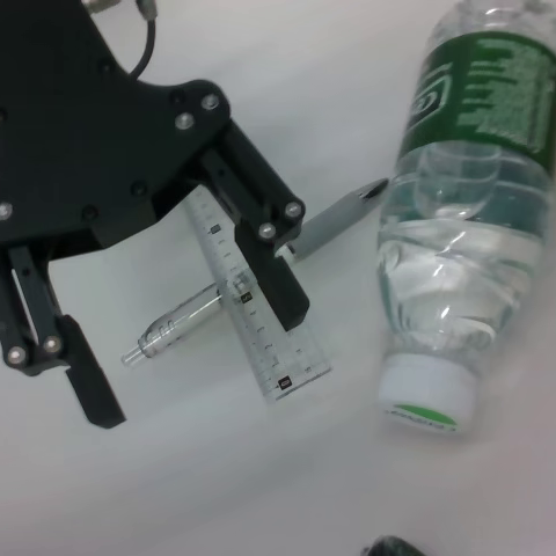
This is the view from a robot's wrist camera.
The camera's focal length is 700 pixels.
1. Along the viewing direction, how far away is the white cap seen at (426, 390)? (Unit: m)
0.232 m
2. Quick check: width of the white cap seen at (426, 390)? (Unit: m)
0.030 m
